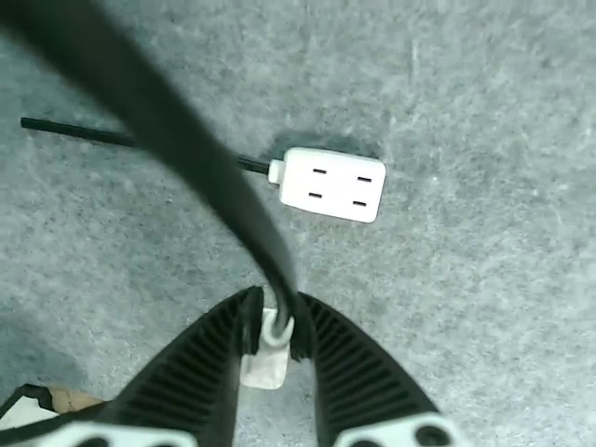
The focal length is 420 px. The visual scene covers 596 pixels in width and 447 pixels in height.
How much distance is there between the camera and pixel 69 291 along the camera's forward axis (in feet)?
0.79

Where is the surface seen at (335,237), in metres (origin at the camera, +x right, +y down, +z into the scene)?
(0.014, 0.007, 0.225)

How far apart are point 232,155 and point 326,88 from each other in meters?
0.06

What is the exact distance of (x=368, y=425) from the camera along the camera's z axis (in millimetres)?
81

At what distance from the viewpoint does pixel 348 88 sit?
8.02 inches

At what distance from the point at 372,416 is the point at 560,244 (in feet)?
0.60

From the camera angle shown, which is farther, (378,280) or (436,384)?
(436,384)

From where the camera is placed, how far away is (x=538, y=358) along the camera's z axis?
245 millimetres

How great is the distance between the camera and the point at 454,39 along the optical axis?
196 millimetres

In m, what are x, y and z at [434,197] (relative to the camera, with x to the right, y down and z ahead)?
(0.064, -0.013, 0.215)

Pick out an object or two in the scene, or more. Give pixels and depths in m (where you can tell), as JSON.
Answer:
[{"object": "white outlet socket", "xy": [331, 184], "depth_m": 0.201}, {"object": "white two-prong plug", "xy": [268, 361]}]

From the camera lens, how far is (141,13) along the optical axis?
0.647 ft

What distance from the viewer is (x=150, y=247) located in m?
0.23

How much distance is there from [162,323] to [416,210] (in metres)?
0.16

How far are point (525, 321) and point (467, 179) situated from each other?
91mm

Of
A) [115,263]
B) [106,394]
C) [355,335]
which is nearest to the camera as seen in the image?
[355,335]

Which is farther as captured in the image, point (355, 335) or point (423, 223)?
point (423, 223)

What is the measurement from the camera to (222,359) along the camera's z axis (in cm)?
9.9
